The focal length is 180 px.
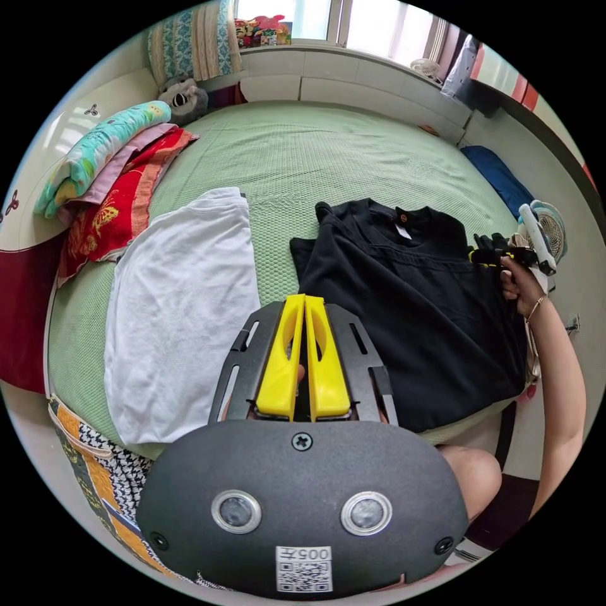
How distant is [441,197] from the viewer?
0.397m

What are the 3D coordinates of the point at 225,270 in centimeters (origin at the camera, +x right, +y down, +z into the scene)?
(-11.4, -5.0, 23.4)

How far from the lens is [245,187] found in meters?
0.348

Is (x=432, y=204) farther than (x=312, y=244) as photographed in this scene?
Yes

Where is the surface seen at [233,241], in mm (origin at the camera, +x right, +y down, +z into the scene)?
(-108, -96, 243)

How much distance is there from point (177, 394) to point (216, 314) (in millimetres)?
132

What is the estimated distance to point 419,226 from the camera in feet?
1.021

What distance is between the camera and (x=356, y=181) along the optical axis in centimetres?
37.2

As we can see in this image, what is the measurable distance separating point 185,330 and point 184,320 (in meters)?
0.014

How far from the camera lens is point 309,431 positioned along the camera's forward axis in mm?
49

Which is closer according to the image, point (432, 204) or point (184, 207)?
point (184, 207)

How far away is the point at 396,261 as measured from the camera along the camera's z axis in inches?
11.45

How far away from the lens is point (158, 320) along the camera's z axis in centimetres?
21.0

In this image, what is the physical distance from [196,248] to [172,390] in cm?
21.6

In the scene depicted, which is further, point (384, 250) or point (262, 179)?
point (262, 179)

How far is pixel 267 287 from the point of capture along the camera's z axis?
27.4 centimetres

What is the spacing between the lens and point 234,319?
22.7 cm

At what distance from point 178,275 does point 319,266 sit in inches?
8.72

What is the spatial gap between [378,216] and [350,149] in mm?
367

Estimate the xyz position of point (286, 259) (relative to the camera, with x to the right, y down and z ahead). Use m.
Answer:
(-0.033, -0.078, 0.290)

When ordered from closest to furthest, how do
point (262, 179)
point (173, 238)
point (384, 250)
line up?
point (173, 238) < point (384, 250) < point (262, 179)

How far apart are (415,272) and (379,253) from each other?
0.079 meters

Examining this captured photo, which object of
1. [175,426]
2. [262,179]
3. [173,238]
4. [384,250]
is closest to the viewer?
[175,426]
